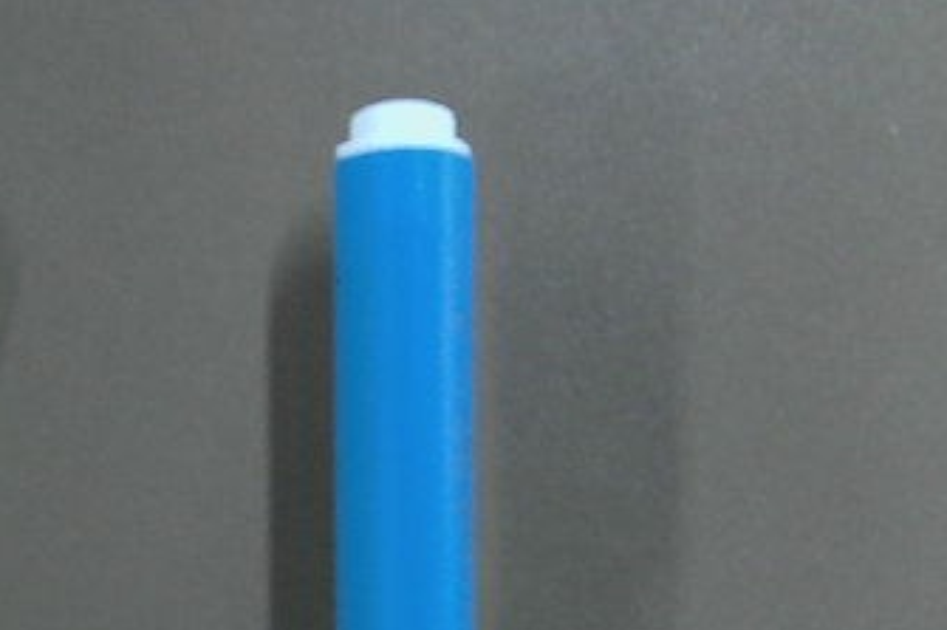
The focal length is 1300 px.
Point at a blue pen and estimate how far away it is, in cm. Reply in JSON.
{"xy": [400, 165], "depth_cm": 13.8}
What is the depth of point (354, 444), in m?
0.14
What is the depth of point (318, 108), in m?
0.17
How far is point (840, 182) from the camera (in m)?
0.17
